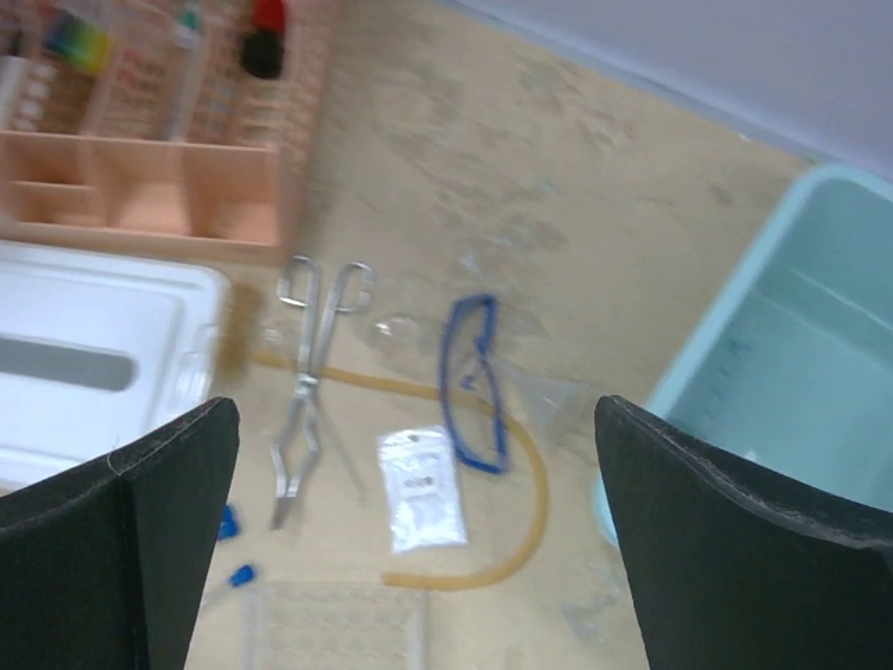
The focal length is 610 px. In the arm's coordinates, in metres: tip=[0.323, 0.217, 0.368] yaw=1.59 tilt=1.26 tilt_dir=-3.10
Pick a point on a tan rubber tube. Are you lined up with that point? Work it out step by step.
Tan rubber tube: pixel (490, 575)
Going straight down, the gripper lands at: (454, 520)
Gap right in the picture ≈ 0.026 m
Gap up in the picture ≈ -0.042 m
Picture right, in the arm's axes = (cos(yaw), sin(yaw)) = (cos(1.59), sin(1.59)) = (-0.019, 1.000)
Picture up, in the arm's axes = (-sin(yaw), cos(yaw)) = (-1.000, -0.019)
Move = gap right × picture right + gap up × picture up = 0.026 × (-0.019, 1.000) + (-0.042) × (-1.000, -0.019) = (0.042, 0.027) m
Goal = tip + move = (0.323, 0.217) + (0.042, 0.027) = (0.365, 0.244) m
Distance to move = √(0.042² + 0.027²) = 0.050 m
Lined up (within 0.02 m)? 0.050 ≥ 0.02, so no
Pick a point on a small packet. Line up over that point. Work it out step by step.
Small packet: pixel (416, 457)
Going straight down, the gripper lands at: (454, 520)
Gap right in the picture ≈ -0.030 m
Gap up in the picture ≈ 0.050 m
Picture right, in the arm's axes = (cos(yaw), sin(yaw)) = (cos(1.59), sin(1.59)) = (-0.019, 1.000)
Picture up, in the arm's axes = (-sin(yaw), cos(yaw)) = (-1.000, -0.019)
Move = gap right × picture right + gap up × picture up = -0.030 × (-0.019, 1.000) + 0.050 × (-1.000, -0.019) = (-0.049, -0.031) m
Goal = tip + move = (0.323, 0.217) + (-0.049, -0.031) = (0.274, 0.186) m
Distance to move = √((-0.049)² + (-0.031)²) = 0.058 m
Lined up before moving (within 0.02 m)? 0.058 ≥ 0.02, so no
